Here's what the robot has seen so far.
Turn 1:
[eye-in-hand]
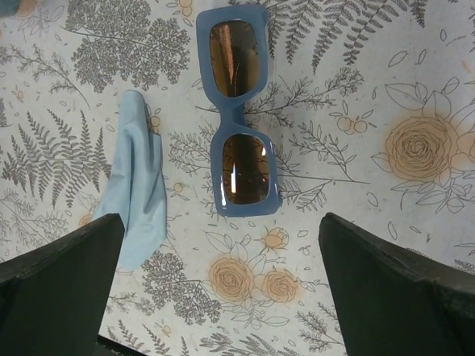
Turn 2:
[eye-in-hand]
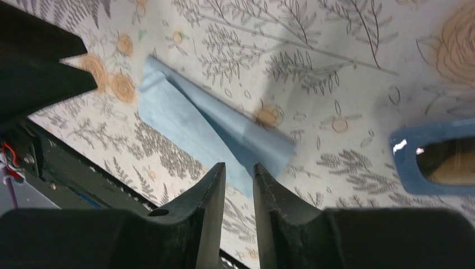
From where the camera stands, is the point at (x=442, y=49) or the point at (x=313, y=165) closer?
The point at (x=442, y=49) sits closer.

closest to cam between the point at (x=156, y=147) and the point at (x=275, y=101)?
Should be the point at (x=275, y=101).

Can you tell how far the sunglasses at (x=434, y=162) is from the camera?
Depth: 4.7 inches.

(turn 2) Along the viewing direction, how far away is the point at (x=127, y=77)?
Roughly 8.6 inches.

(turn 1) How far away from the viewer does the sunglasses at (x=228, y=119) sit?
Its depth is about 9.3 inches.

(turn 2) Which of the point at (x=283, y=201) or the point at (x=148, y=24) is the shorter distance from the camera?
Closer: the point at (x=283, y=201)

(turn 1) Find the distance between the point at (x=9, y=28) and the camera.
Depth: 13.0 inches.

